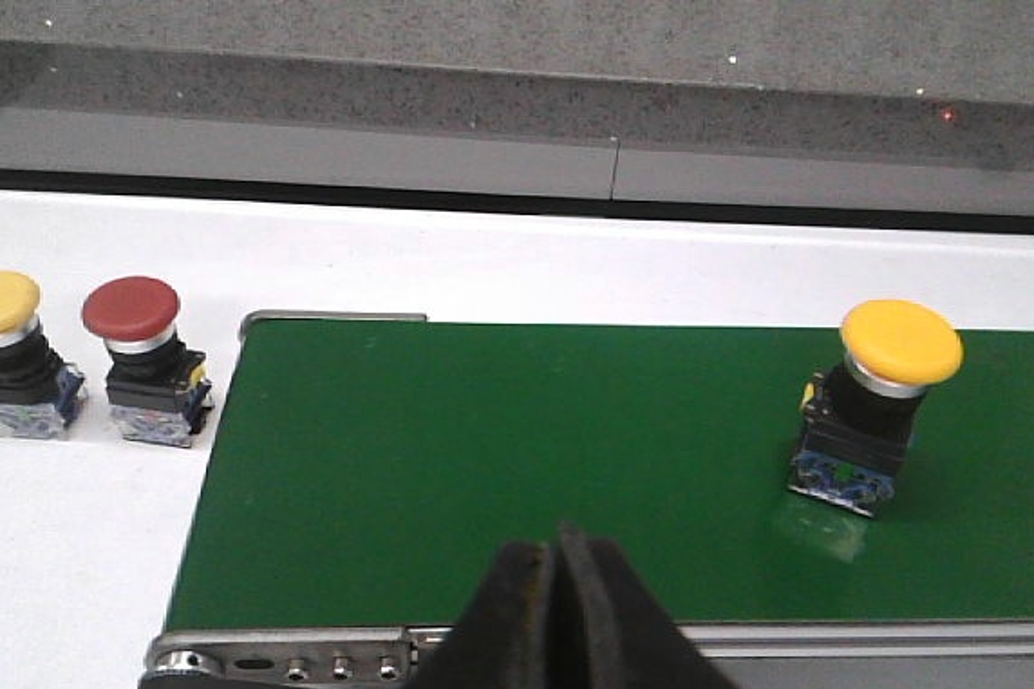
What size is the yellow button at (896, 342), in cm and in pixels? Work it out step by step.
True size ≈ 3.8 cm
Edges: (845, 342), (960, 342)
Size in pixels = 960 - 845 = 115 px
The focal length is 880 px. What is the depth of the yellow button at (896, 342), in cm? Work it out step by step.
Distance = focal length × true size / size in pixels = 880 × 3.8 / 115 = 29.1 cm
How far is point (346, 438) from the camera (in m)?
0.34
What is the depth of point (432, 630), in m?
0.29
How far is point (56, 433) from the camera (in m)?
0.42
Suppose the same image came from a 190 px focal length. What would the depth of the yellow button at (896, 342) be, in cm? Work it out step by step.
Distance = focal length × true size / size in pixels = 190 × 3.8 / 115 = 6.3 cm
